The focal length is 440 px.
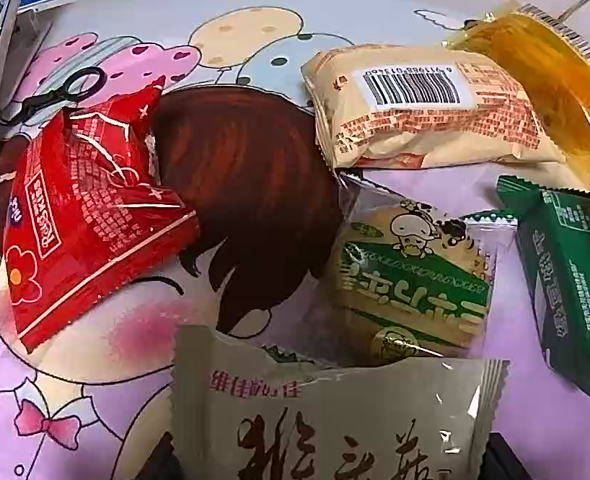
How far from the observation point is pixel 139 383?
0.122m

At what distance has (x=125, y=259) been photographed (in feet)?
0.398

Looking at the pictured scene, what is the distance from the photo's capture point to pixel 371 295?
122 millimetres

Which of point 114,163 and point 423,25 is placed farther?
point 423,25

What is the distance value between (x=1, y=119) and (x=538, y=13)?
0.281 meters

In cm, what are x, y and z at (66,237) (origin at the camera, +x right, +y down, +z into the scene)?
(-6.6, -0.3, 11.6)

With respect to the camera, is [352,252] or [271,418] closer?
[271,418]

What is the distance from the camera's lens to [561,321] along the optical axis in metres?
0.119

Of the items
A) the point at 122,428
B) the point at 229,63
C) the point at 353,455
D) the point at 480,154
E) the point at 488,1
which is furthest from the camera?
the point at 488,1

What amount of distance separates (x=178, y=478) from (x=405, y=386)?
59 mm

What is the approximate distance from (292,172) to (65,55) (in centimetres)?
18.2

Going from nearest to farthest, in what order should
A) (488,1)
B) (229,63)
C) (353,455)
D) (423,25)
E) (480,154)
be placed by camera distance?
(353,455) → (480,154) → (229,63) → (423,25) → (488,1)

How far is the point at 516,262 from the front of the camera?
148 millimetres

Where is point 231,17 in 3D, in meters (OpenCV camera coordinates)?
(-0.038, -0.133, 0.238)

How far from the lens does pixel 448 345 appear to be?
4.58 inches

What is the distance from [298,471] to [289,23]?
22.4cm

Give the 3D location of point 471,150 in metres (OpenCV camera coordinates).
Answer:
(0.067, -0.037, 0.162)

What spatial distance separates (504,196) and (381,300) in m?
0.067

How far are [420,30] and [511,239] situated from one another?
145 mm

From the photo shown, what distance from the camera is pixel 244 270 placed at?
145 millimetres

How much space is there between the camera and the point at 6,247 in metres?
0.123

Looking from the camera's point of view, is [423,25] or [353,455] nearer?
[353,455]

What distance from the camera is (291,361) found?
10.0 cm
